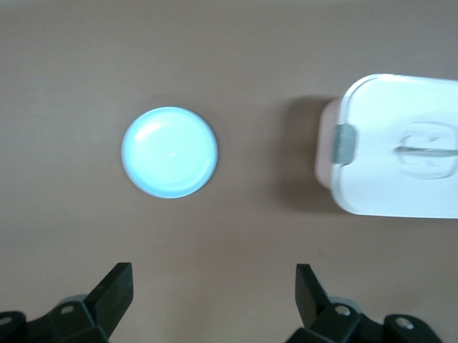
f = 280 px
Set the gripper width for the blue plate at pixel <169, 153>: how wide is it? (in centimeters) about 19.2 cm
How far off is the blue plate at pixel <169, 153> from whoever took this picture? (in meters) about 0.574 m
